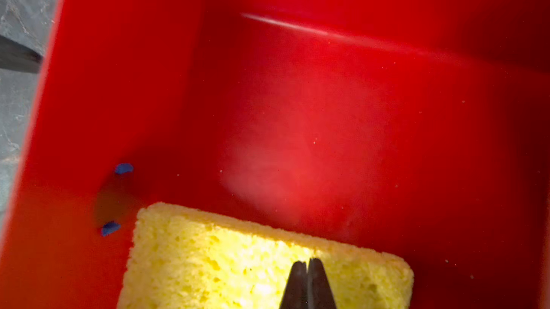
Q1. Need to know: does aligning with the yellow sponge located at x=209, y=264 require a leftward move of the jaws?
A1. yes

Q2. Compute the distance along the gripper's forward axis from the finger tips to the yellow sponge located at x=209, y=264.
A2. 1.0 cm

